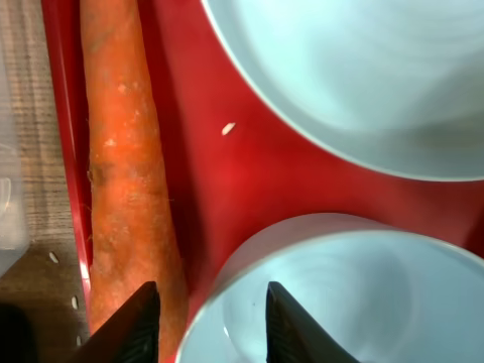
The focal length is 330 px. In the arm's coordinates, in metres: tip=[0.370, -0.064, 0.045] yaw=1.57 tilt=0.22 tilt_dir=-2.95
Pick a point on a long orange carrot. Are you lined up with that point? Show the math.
Long orange carrot: pixel (137, 258)
Where the gripper would land: (218, 231)
Gap right in the picture ≈ -0.026 m
Gap up in the picture ≈ 0.003 m
Picture right, in the arm's axes = (cos(yaw), sin(yaw)) = (cos(1.57), sin(1.57)) = (0.001, 1.000)
Picture up, in the arm's axes = (-sin(yaw), cos(yaw)) = (-1.000, 0.001)
Move = gap right * picture right + gap up * picture up = -0.026 * (0.001, 1.000) + 0.003 * (-1.000, 0.001) = (-0.003, -0.026) m
Goal = tip + move = (0.370, -0.064) + (-0.003, -0.026) = (0.367, -0.090) m
Distance to move = sqrt((-0.003)^2 + (-0.026)^2) = 0.026 m
Lined up (within 0.02 m)? 0.026 >= 0.02, so no
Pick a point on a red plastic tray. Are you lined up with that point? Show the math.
Red plastic tray: pixel (251, 176)
Where the gripper would land: (218, 231)
Gap right in the picture ≈ 0.014 m
Gap up in the picture ≈ 0.025 m
Picture right, in the arm's axes = (cos(yaw), sin(yaw)) = (cos(1.57), sin(1.57)) = (0.001, 1.000)
Picture up, in the arm's axes = (-sin(yaw), cos(yaw)) = (-1.000, 0.001)
Move = gap right * picture right + gap up * picture up = 0.014 * (0.001, 1.000) + 0.025 * (-1.000, 0.001) = (-0.025, 0.014) m
Goal = tip + move = (0.370, -0.064) + (-0.025, 0.014) = (0.345, -0.050) m
Distance to move = sqrt((-0.025)^2 + 0.014^2) = 0.029 m
Lined up (within 0.02 m)? 0.029 >= 0.02, so no
